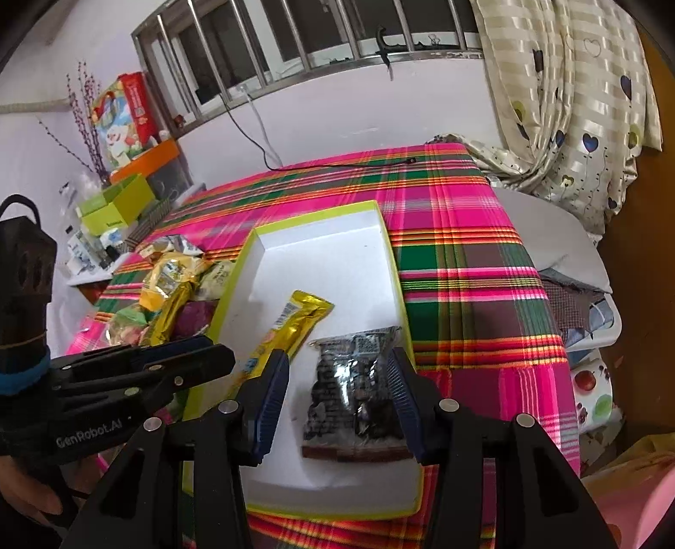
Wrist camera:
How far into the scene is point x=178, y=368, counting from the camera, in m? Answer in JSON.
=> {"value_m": 0.110}
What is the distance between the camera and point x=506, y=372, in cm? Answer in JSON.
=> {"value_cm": 14.3}
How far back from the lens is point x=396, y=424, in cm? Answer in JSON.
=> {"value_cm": 13.4}
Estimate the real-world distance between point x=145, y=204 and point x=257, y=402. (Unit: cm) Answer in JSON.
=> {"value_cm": 81.5}
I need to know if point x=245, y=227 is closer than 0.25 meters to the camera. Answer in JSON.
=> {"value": false}
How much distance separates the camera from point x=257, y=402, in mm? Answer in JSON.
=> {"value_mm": 78}
